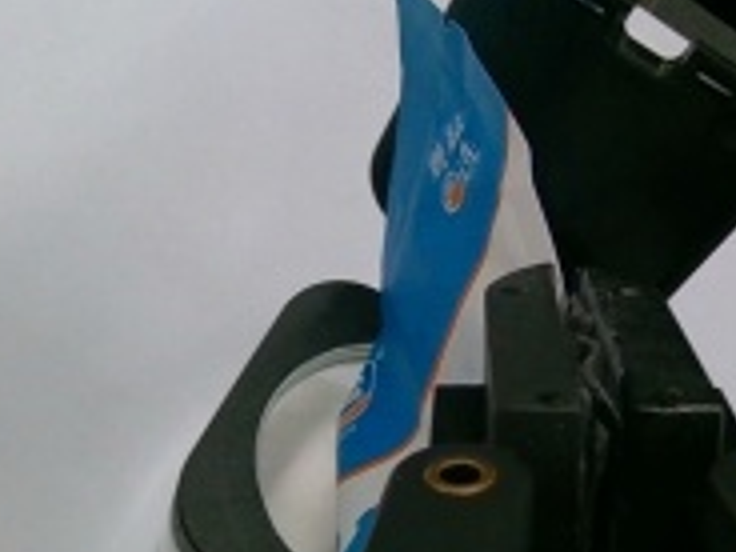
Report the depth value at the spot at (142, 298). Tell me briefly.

280 mm, roughly.

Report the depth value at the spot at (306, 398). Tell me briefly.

193 mm, roughly.

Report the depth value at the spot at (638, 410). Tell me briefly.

79 mm, roughly.

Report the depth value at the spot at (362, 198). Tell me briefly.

321 mm, roughly.

